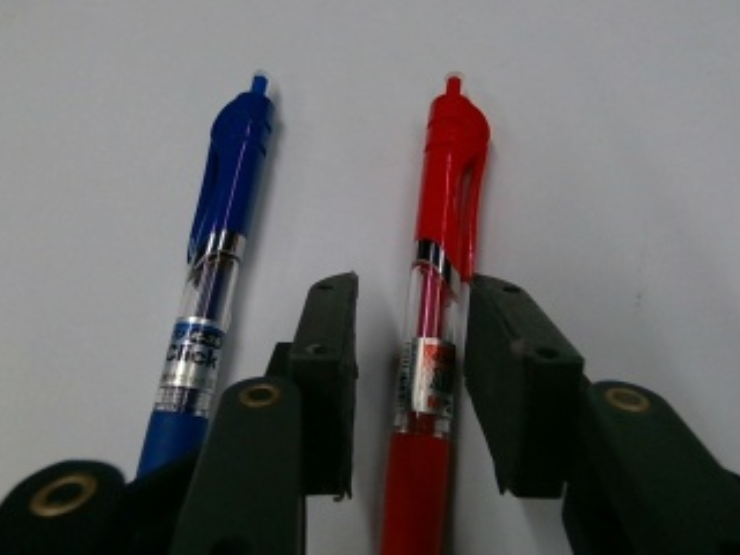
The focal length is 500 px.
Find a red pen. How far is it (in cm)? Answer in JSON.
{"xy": [415, 493], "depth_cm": 9.4}
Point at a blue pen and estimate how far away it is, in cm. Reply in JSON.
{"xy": [241, 126], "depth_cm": 13.3}
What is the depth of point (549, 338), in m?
0.072
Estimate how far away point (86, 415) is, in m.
0.115
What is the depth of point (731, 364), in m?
0.107
